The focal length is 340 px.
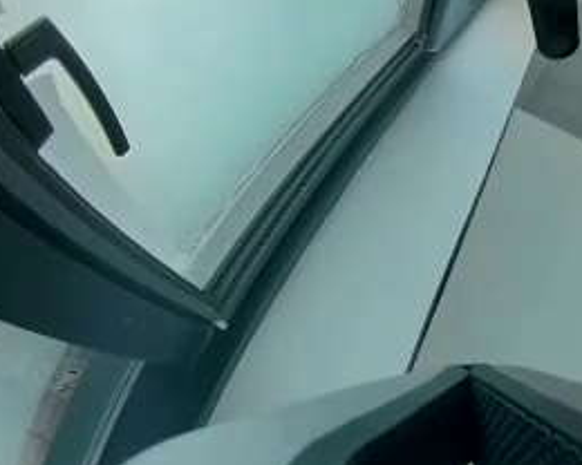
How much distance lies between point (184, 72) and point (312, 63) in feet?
0.861

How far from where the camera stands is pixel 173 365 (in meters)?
0.500

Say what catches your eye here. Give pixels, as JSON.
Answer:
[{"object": "window handle", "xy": [92, 88]}]

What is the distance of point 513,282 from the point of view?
0.546m

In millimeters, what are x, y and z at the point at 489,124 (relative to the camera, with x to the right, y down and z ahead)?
(478, -281, 723)

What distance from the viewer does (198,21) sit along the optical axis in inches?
13.38

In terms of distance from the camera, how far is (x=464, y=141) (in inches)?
27.90

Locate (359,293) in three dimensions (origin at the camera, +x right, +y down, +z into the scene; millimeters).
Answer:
(117, 112, 610)

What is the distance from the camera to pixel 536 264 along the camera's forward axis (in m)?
0.547

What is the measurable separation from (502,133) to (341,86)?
431mm

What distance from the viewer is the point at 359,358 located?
1.878ft

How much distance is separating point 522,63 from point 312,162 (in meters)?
0.789

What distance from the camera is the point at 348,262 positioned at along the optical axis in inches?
24.86

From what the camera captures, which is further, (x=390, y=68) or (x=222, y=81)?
(x=390, y=68)

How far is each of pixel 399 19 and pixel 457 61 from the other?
0.764 feet

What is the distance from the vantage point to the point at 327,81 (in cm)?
63.3

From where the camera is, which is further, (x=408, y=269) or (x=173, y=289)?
(x=408, y=269)

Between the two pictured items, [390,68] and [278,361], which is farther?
[390,68]
